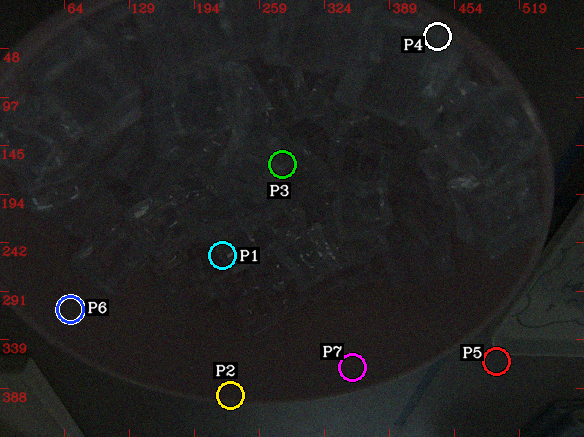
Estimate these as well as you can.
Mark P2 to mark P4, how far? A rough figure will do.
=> The distance is about 193mm.
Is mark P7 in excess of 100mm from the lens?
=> Yes.
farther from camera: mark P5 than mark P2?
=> Yes.
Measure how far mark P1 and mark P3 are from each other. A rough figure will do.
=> ~66mm
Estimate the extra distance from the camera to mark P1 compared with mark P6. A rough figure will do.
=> Close to 31mm.
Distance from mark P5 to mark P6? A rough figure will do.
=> That's roughly 363mm.
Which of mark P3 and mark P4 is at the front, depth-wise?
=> Mark P4 is nearer the lens.
